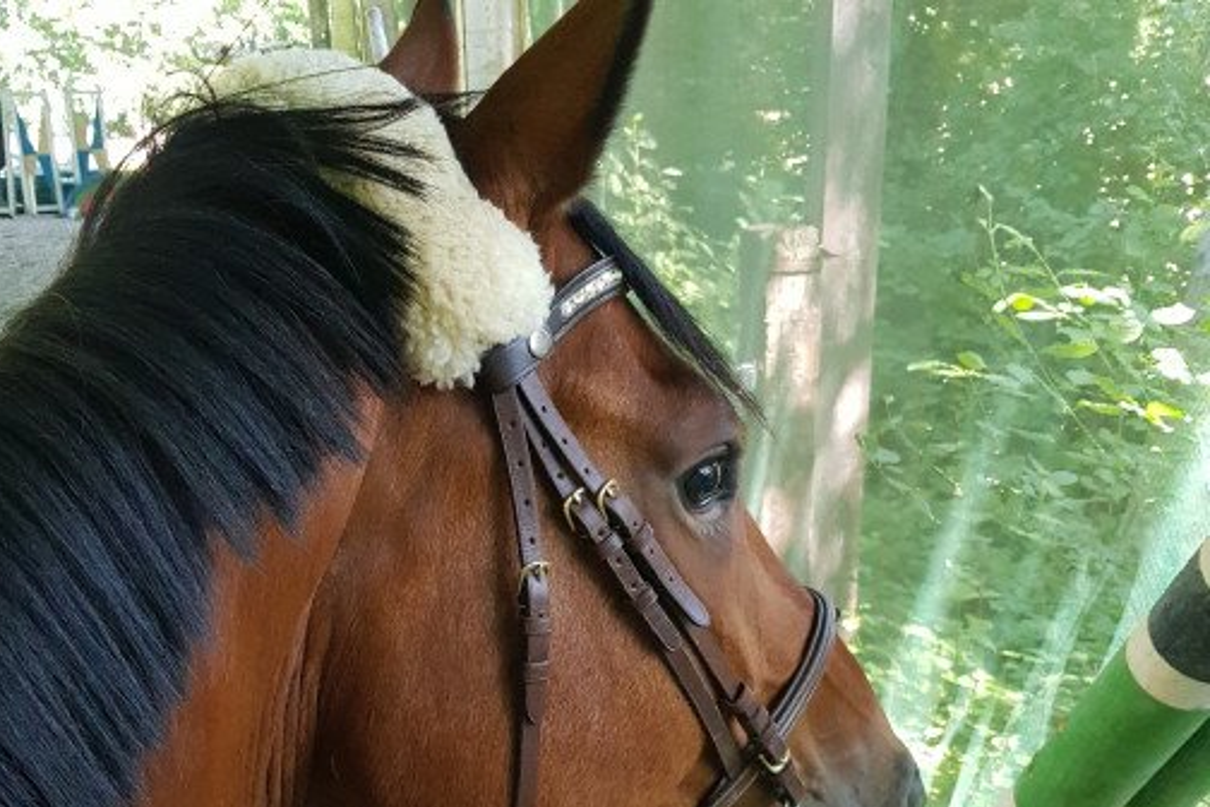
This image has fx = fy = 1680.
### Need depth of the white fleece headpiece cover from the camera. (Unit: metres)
Close to 1.039 m.

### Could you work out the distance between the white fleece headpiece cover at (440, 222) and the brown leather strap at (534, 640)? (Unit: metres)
Looks like 0.271 m.

